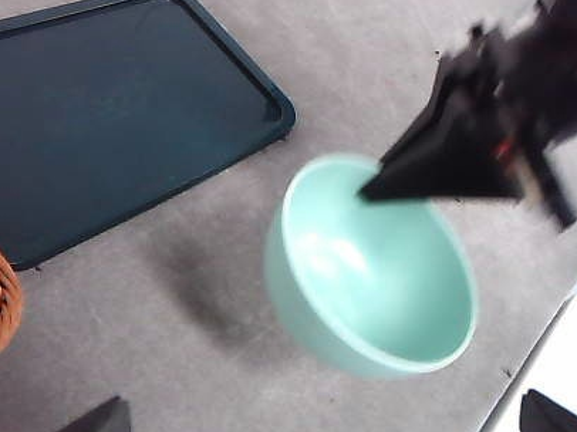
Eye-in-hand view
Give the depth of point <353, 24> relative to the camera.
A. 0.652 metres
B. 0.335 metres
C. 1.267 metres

A

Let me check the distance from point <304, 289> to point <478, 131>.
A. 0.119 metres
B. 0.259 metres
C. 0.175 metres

A

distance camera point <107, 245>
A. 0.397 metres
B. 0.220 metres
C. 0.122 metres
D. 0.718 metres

A

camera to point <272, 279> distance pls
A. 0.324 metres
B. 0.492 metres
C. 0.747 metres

A

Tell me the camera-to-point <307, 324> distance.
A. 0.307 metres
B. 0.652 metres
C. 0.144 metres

A

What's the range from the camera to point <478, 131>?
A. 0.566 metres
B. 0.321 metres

B

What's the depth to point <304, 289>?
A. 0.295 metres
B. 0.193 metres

A

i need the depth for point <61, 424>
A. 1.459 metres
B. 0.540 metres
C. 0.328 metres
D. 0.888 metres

C

